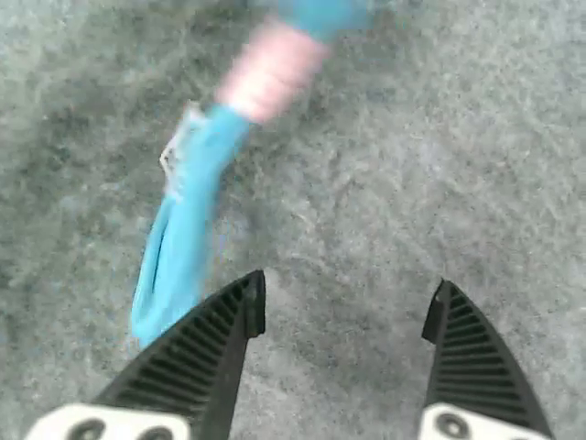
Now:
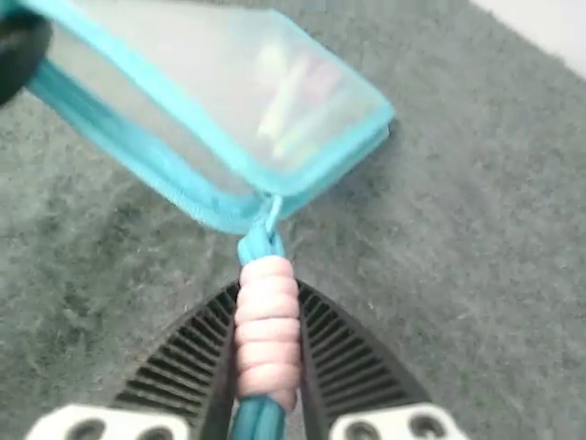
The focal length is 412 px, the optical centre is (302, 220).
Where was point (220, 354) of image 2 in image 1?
on the gripper
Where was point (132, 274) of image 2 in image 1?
[77, 225]
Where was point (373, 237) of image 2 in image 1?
[459, 178]
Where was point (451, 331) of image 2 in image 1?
[564, 328]
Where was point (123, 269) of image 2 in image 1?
[63, 216]
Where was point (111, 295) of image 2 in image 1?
[46, 257]
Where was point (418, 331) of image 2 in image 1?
[515, 327]
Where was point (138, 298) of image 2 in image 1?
[88, 263]
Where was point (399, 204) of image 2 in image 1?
[507, 124]
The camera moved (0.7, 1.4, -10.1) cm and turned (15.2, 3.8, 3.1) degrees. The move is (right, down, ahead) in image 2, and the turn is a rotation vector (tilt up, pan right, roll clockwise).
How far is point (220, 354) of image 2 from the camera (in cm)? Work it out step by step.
Match in image 1: it moves with the camera, so can't triangulate
Estimated depth: about 9.7 cm
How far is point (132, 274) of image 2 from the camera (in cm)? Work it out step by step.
Match in image 1: (77, 225)
Lens distortion: small
Corrected for the turn = (77, 225) rotated by (-15.2, -3.8, -3.1) degrees = (33, 354)
Parallax in x = 33 - 132 = -99 px
Pixels from centre = 33 - 302 = -269 px
Depth = (focal length * move right - pixels from centre * move ahead) / parallax = (412 * 0.7 - (-269) * (-10.1)) / (-99) = (288.4 - 2716.9) / (-99) = -2428.5 / (-99) = 24.5 cm
